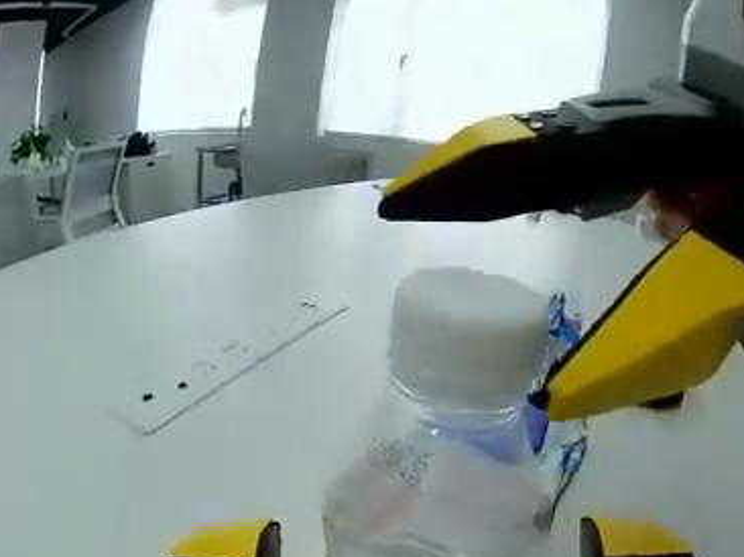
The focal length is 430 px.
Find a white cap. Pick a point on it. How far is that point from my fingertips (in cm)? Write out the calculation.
Where the fingertips would meet: pixel (422, 500), depth ≈ 12.4 cm
White cap: pixel (470, 328), depth ≈ 7.5 cm
Ahead = object depth - fingertip depth = 7.5 - 12.4 = -4.9 cm
Right of the fingertips ≈ 1.0 cm
Down from the fingertips ≈ -5.2 cm
Straight-line distance = √(ahead² + right² + down²) = √((-4.9)² + 1.0² + (-5.2)²) = 7.2 cm
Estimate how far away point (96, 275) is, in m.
0.481
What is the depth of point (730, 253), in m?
0.074
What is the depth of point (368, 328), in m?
0.458
